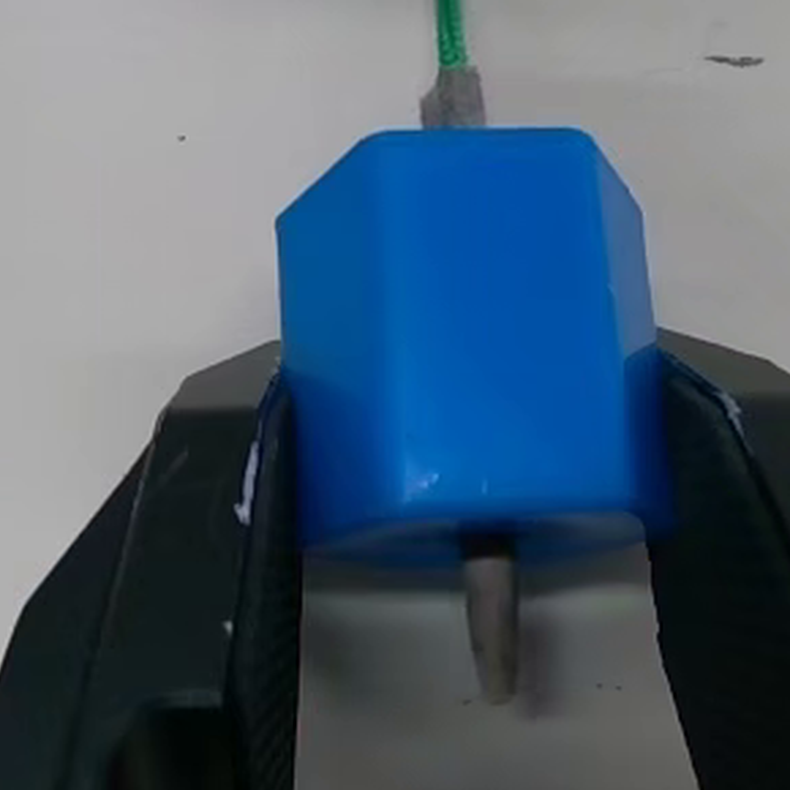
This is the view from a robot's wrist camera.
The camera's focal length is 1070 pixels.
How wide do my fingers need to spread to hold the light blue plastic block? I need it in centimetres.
3.0 cm
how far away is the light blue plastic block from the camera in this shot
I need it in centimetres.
7.9 cm
